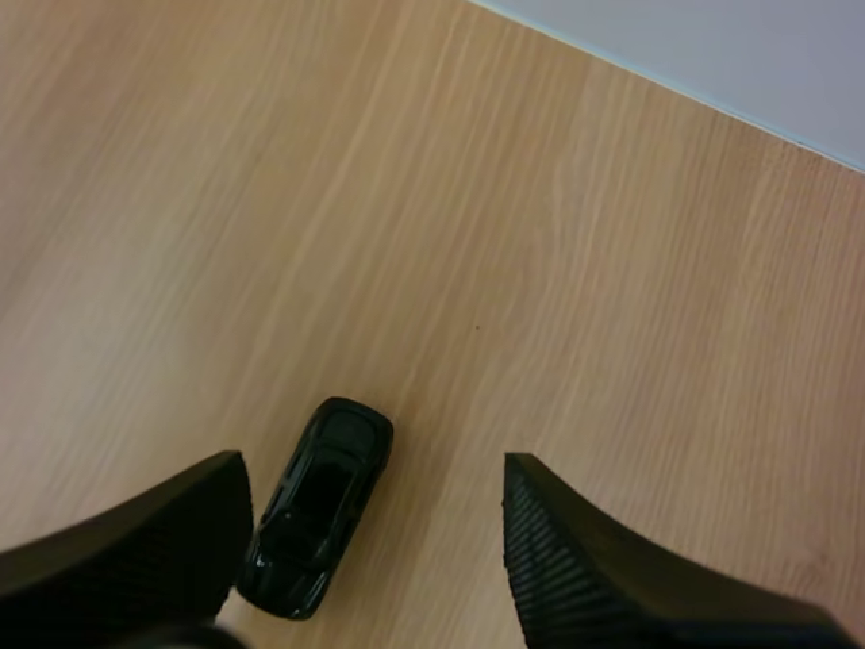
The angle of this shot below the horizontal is 78°.
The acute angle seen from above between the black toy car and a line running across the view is 64°.
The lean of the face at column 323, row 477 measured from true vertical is 89°.
